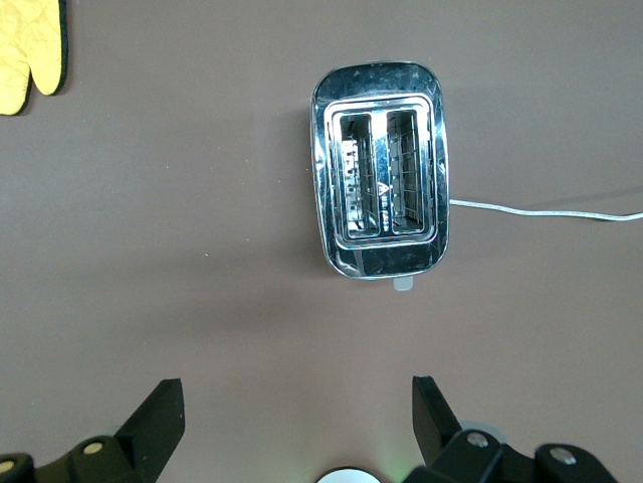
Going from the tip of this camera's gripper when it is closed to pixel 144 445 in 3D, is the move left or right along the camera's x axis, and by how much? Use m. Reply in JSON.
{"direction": "left", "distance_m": 0.044}

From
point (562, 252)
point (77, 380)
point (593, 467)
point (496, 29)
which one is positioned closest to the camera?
point (593, 467)

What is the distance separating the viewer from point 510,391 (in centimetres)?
68.1

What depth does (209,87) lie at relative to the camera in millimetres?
604

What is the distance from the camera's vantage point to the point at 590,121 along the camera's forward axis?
606 mm

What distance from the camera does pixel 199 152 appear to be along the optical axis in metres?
0.620

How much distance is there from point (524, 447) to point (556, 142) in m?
0.536

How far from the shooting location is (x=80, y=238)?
25.39 inches

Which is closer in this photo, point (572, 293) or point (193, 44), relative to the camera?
point (193, 44)

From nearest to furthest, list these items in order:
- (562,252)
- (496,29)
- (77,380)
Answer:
(496,29) < (562,252) < (77,380)

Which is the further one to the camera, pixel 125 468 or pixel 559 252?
pixel 559 252

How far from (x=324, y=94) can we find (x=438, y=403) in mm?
375

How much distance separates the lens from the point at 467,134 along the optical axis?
61.2 cm

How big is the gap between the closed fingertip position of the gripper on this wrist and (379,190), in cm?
31.8

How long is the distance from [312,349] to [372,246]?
290 mm

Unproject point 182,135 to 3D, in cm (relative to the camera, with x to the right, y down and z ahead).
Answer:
(-22.5, -17.1, 61.6)

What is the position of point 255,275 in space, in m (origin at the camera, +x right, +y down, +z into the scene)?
(-0.114, 0.054, 0.652)

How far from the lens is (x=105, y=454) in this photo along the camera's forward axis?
102 mm

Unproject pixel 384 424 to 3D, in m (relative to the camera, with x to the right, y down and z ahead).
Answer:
(0.108, 0.324, 0.693)

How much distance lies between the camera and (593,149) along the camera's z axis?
0.613m

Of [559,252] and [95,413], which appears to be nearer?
[559,252]

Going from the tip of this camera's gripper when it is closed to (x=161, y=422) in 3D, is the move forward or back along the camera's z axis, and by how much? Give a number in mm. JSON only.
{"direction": "back", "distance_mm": 35}

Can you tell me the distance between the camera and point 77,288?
2.162 feet

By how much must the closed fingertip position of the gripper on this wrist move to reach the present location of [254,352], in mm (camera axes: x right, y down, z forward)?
(-109, 130, 509)

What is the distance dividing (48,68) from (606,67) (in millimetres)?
862

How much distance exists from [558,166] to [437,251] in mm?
319

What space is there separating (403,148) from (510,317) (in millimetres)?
374
